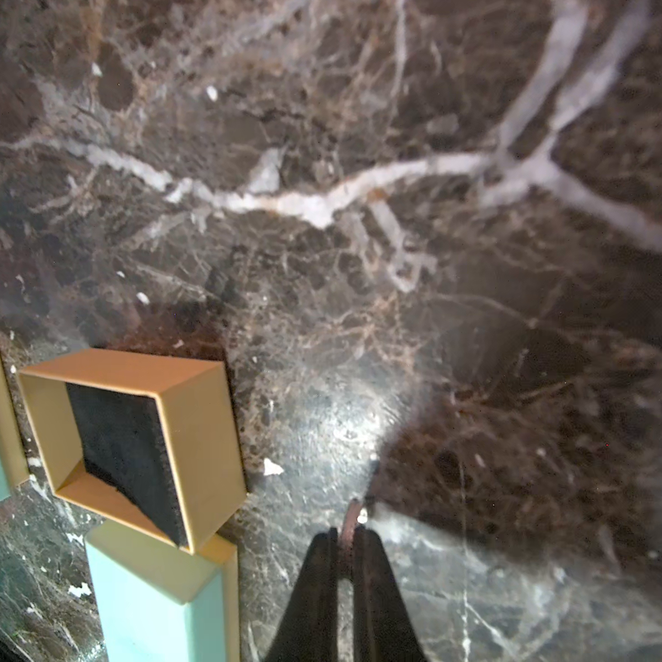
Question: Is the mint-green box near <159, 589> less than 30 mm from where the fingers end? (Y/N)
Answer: N.

